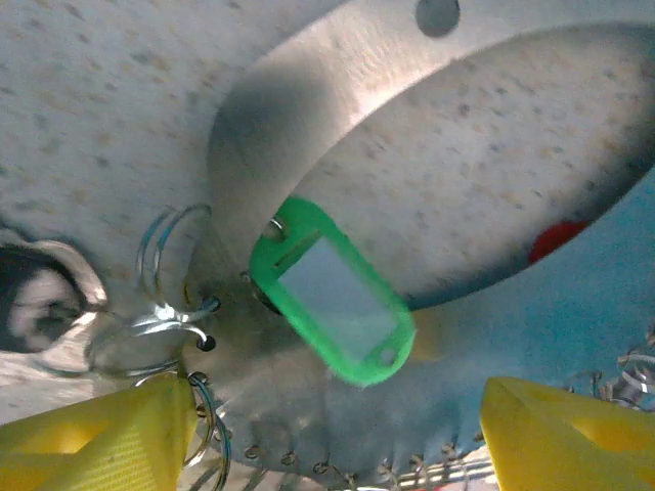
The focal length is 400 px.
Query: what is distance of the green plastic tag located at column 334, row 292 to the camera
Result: 85 millimetres
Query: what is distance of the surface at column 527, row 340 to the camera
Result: 113 millimetres
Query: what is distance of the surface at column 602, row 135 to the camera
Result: 106 millimetres
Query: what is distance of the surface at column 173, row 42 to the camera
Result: 80 millimetres
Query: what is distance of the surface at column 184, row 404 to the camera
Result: 91 millimetres
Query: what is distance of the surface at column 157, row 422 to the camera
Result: 78 millimetres
